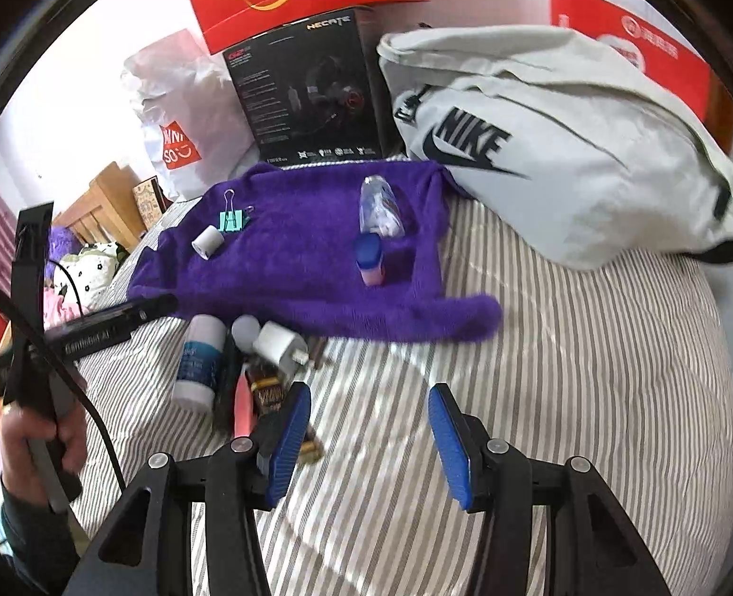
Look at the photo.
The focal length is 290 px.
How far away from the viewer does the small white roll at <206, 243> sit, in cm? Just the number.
29.7
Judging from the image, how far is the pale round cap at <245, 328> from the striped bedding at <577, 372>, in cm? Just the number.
24.4
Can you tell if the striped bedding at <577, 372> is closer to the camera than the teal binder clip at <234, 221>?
yes
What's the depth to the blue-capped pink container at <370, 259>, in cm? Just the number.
21.0
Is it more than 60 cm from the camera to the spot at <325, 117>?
no
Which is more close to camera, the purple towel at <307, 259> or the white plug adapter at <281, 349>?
white plug adapter
